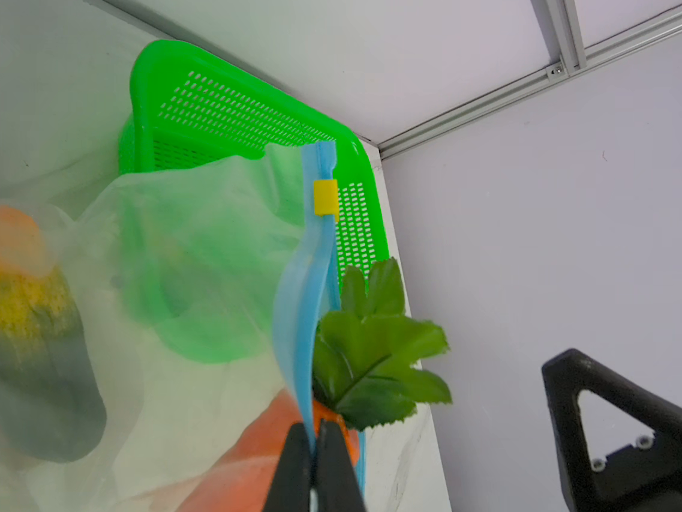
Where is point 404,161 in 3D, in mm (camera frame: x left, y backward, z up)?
(-141, -917, 204)

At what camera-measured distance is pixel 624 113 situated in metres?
0.700

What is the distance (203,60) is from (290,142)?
177 mm

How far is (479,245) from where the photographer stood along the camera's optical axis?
2.725 ft

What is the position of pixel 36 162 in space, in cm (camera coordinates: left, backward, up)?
(25.3, -31.5, 7.2)

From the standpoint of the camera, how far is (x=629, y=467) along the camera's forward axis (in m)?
0.183

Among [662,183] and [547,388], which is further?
[662,183]

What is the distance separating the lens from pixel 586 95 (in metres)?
0.728

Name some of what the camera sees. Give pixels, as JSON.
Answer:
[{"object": "zipper", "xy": [306, 298]}, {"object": "slider", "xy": [324, 197]}]

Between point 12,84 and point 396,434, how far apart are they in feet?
2.153

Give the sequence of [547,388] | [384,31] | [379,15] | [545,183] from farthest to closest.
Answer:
[545,183], [384,31], [379,15], [547,388]

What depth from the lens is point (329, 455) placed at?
0.085 metres

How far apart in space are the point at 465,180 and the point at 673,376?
0.441 m

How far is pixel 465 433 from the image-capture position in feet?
2.781

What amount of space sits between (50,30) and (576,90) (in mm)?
802

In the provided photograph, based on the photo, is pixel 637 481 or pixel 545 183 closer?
pixel 637 481

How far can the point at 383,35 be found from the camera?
562mm

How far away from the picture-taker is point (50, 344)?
229 mm
